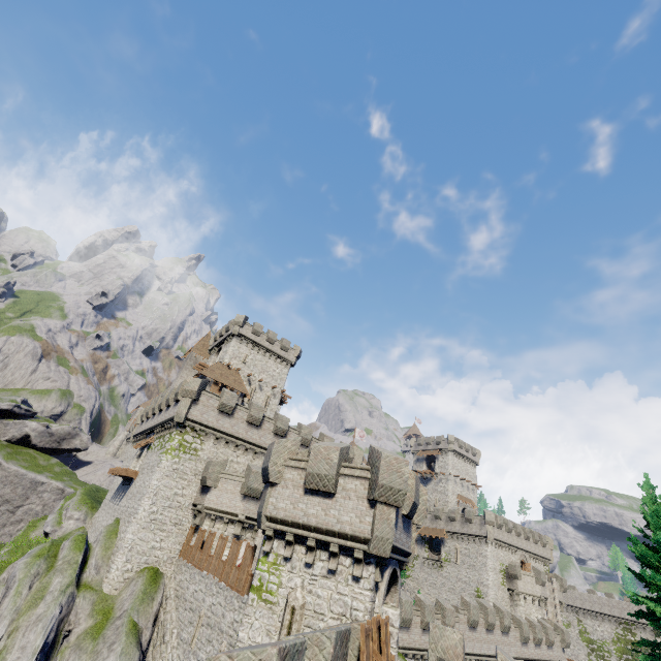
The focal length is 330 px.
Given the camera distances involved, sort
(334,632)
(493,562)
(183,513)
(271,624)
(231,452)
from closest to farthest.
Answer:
1. (334,632)
2. (271,624)
3. (183,513)
4. (231,452)
5. (493,562)

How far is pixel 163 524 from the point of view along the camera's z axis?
25.1 m

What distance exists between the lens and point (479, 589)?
49031 millimetres

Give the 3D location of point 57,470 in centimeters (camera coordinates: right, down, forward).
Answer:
(-4345, 2226, 5256)

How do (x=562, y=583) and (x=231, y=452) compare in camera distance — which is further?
(x=562, y=583)

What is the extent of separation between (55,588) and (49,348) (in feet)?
260

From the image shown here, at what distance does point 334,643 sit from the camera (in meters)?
8.00

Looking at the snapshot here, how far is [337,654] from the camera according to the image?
8141 millimetres

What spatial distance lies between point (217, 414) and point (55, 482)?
3779cm

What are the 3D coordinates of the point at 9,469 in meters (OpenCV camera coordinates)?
(-45.24, 19.60, 46.62)

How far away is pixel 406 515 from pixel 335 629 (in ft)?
24.4

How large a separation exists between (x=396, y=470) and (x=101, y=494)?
49.0m

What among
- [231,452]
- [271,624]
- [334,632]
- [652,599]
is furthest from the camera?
[231,452]

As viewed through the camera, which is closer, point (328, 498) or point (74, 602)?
point (328, 498)

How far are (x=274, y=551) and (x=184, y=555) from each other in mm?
15246

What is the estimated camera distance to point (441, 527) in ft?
189

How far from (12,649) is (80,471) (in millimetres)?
54666

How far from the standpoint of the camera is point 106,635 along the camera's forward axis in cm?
1938

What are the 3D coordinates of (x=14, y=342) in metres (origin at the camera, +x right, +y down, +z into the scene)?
(-70.59, 2.66, 73.94)

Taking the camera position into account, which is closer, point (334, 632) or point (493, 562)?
point (334, 632)

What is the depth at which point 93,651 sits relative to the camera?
1872 centimetres

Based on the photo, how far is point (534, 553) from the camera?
5709 cm

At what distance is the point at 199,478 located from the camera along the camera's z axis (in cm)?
2759
